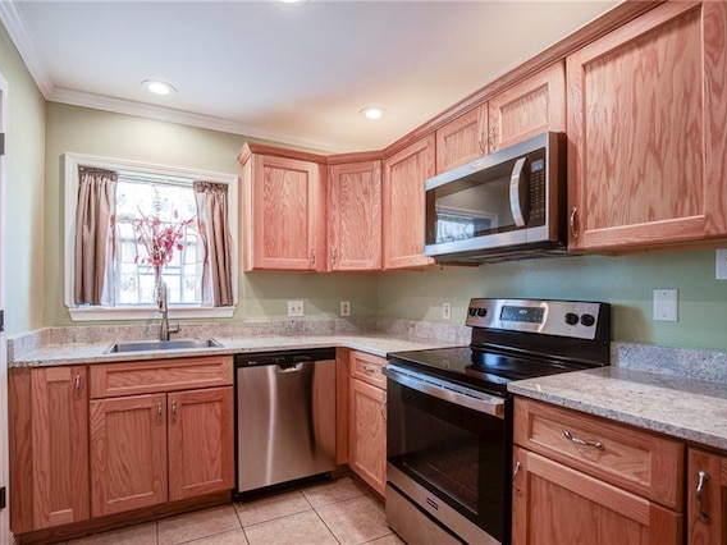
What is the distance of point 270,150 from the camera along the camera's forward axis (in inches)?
107

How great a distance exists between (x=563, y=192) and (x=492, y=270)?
0.79m

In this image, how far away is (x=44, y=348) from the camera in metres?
2.21

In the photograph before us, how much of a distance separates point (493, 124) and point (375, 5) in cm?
74

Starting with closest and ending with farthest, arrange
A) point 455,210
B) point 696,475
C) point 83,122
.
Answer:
point 696,475 → point 455,210 → point 83,122

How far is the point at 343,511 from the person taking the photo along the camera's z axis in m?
2.24

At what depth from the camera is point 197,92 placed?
2.45m

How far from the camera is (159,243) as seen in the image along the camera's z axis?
103 inches

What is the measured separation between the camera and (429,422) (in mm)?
1802

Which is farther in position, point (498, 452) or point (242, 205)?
point (242, 205)

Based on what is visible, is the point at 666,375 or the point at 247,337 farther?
the point at 247,337

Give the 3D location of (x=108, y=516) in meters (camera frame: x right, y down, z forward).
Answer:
(-1.32, 1.26, 2.06)

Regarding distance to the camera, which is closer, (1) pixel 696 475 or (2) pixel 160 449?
(1) pixel 696 475

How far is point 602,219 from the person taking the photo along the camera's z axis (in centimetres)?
149

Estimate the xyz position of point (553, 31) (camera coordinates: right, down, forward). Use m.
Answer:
(0.88, -1.12, 1.89)

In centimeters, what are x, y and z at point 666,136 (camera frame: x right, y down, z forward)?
(97, -44, 131)

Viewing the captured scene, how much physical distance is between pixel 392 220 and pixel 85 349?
194cm

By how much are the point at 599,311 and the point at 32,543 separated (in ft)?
9.40

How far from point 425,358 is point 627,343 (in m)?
0.84

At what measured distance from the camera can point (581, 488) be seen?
1212mm

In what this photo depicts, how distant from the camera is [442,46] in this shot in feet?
6.56

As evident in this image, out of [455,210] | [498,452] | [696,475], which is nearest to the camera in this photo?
[696,475]

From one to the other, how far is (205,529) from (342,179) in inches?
88.5
